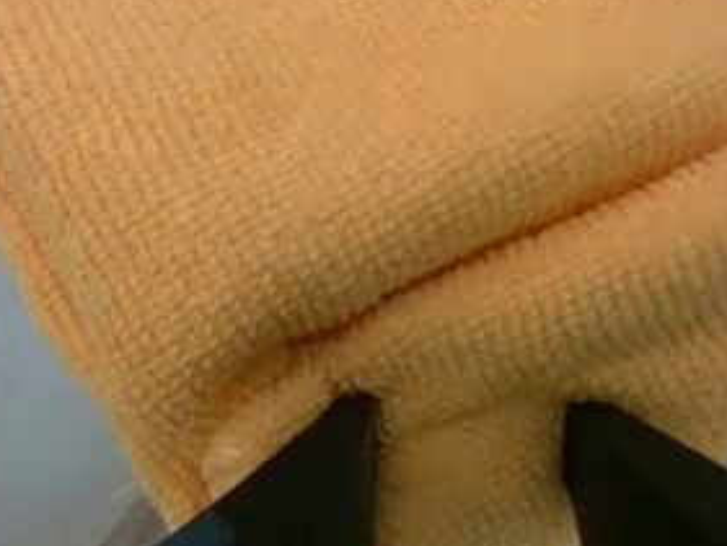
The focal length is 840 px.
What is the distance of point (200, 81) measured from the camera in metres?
0.103

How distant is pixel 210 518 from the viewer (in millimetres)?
73

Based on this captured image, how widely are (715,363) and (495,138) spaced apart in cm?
3.8

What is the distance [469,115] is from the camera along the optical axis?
0.101 meters

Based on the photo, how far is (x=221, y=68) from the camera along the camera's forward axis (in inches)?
4.09

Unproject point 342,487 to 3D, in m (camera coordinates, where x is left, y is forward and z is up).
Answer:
(0.002, 0.081, -0.021)

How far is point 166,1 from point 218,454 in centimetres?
5.6

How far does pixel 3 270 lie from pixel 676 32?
9.0 centimetres

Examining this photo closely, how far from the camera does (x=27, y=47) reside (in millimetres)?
102

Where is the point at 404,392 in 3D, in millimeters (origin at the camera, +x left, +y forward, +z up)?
(-5, 99, -14)

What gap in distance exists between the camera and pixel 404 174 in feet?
0.320

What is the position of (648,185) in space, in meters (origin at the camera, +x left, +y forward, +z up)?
(-0.035, 0.104, 0.011)

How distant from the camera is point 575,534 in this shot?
10.2 cm

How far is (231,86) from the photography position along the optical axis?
10.3 centimetres

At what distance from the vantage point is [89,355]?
0.321ft

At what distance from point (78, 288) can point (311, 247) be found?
0.027 metres

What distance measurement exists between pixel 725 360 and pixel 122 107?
79 millimetres
